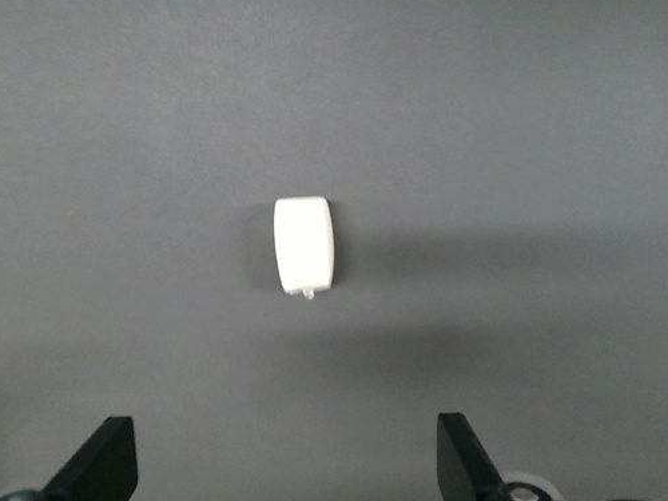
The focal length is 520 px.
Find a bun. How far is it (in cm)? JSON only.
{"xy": [305, 246], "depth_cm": 33.9}
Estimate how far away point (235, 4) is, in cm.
34.3
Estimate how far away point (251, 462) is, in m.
0.410
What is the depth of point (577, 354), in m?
0.389
